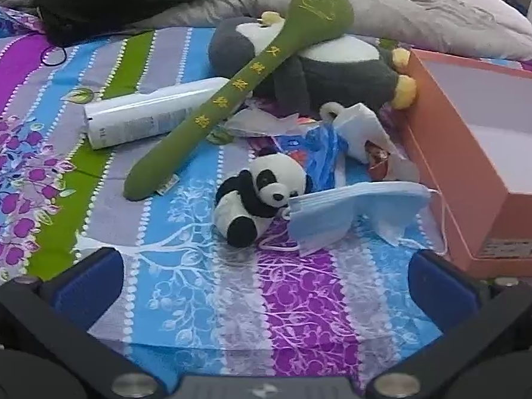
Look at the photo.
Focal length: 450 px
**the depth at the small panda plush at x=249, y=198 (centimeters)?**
Roughly 43.4 centimeters.

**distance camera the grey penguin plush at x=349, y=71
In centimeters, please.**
Roughly 60.7 centimeters.

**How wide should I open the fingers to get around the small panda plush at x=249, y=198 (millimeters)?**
Roughly 55 millimeters.

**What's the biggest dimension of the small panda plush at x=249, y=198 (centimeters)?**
Roughly 10.2 centimeters.

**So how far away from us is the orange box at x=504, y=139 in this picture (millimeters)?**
Roughly 703 millimeters.

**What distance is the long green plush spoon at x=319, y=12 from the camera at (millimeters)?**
Roughly 641 millimeters.

